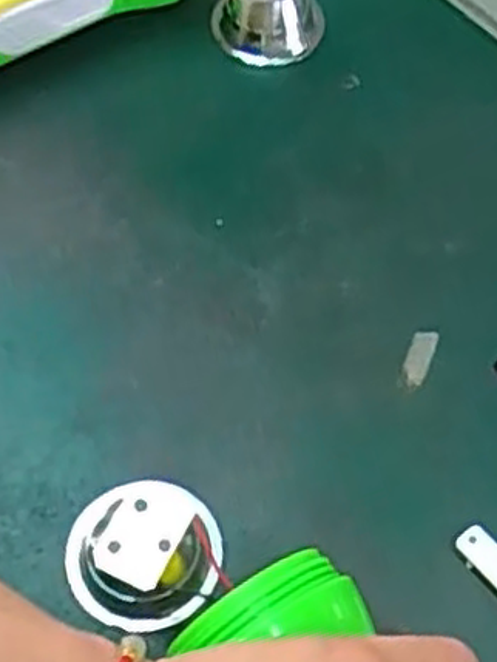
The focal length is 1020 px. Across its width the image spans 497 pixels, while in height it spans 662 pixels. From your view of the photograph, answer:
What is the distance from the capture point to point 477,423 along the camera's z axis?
33.2cm

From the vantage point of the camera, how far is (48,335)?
349mm

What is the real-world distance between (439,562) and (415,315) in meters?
0.091

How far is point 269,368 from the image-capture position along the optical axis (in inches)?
13.57

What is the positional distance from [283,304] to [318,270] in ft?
0.061

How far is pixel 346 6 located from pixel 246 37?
4.5 centimetres

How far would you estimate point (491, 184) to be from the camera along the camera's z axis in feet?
1.260

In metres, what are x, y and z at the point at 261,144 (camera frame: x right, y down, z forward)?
(0.006, -0.071, 0.394)

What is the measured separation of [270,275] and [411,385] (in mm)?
64

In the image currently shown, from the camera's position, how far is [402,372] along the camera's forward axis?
1.117 feet

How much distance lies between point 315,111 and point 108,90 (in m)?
0.081

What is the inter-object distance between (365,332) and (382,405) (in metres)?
0.028

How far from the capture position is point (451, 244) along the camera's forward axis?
0.372 metres

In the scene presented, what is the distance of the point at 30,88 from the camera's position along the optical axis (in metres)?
0.408

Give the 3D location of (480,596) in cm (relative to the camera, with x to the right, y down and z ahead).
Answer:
(7.0, 8.0, 29.9)

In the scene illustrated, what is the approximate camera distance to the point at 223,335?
350 mm

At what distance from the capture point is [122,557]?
28.4 centimetres

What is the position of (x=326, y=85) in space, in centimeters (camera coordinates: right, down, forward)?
(3.2, -9.7, 41.0)
